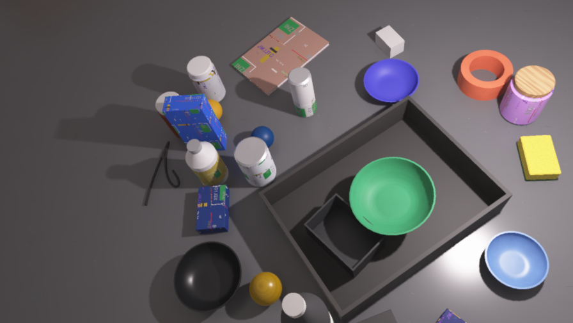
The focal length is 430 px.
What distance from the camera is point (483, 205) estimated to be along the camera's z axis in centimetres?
89.2

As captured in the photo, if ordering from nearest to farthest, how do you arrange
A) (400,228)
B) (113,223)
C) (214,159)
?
(400,228), (214,159), (113,223)

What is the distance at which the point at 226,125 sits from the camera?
43.35 inches

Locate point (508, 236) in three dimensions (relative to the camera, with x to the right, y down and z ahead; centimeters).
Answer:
(43.3, 14.6, 83.8)

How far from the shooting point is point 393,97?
1.051m

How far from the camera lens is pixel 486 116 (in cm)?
99.0

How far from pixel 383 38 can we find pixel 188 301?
2.561ft

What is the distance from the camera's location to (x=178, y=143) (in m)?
1.100

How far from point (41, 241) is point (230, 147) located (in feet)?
1.654

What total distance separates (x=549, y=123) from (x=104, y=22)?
1.285 m

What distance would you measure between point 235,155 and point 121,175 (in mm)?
347

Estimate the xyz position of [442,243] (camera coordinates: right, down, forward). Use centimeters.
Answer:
(28.9, 15.1, 79.9)

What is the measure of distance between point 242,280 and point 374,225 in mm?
300

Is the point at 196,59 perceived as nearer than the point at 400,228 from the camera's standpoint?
No

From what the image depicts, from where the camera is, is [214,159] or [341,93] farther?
[341,93]

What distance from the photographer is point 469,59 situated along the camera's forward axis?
1.013 metres

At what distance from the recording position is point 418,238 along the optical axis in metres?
0.883

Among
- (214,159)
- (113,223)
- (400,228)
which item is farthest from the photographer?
(113,223)

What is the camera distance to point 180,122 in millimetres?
962

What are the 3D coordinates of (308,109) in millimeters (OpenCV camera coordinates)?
(53, -126, 1040)

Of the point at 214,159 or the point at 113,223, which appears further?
the point at 113,223

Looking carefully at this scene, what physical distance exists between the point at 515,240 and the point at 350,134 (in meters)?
0.385

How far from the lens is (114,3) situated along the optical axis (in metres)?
1.408
